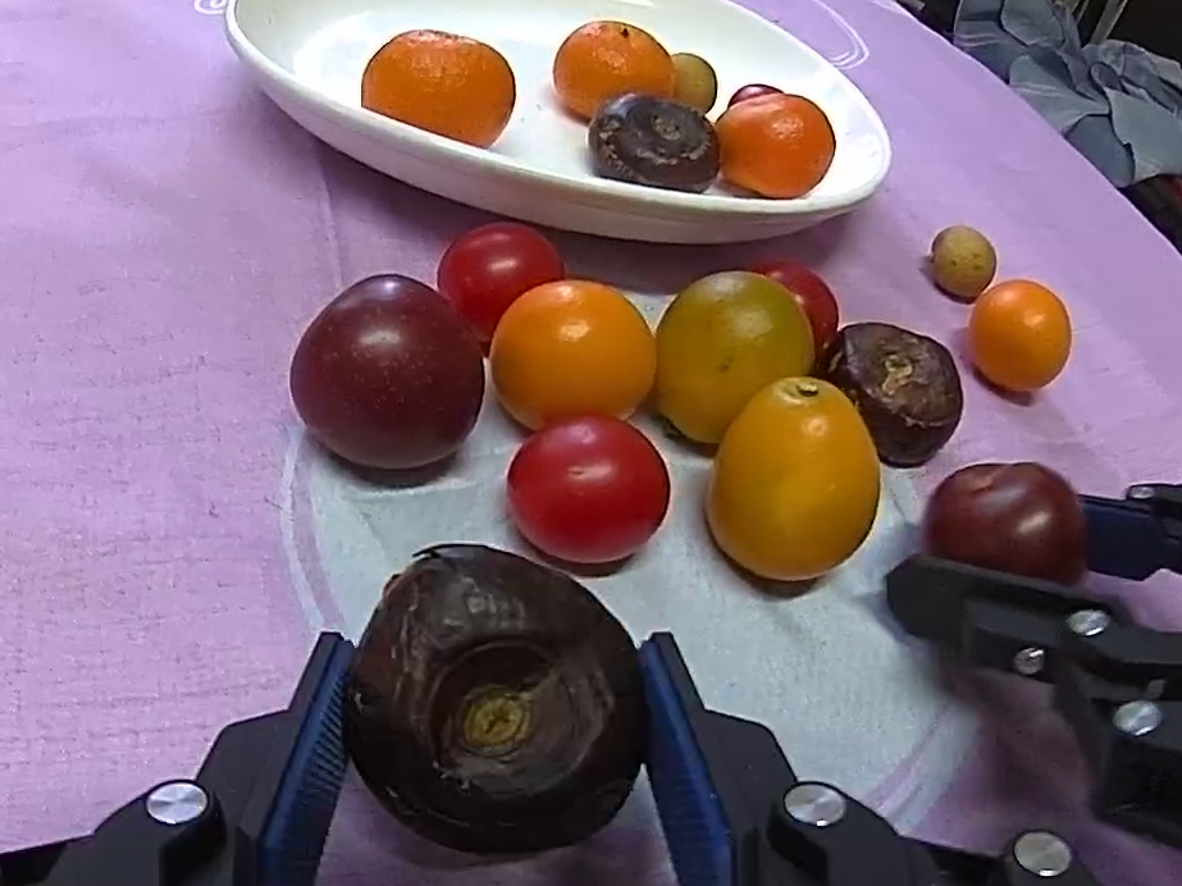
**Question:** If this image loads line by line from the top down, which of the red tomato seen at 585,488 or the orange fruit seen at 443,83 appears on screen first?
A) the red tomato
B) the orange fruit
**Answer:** B

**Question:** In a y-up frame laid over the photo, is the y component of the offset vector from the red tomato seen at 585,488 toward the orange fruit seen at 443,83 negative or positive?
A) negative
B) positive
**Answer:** B

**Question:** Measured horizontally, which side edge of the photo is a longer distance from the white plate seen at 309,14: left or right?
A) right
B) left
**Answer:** A

